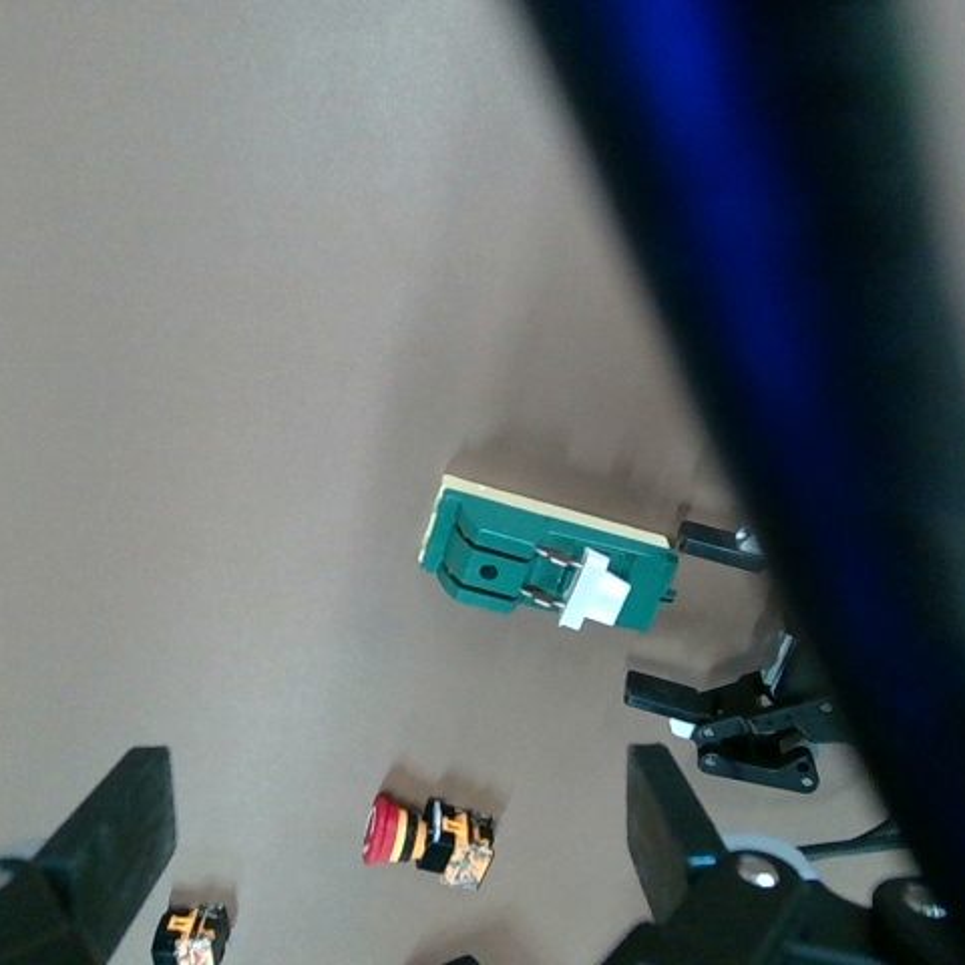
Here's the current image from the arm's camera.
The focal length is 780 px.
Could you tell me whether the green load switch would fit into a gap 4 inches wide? Yes
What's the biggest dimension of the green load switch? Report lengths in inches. 4.8 inches
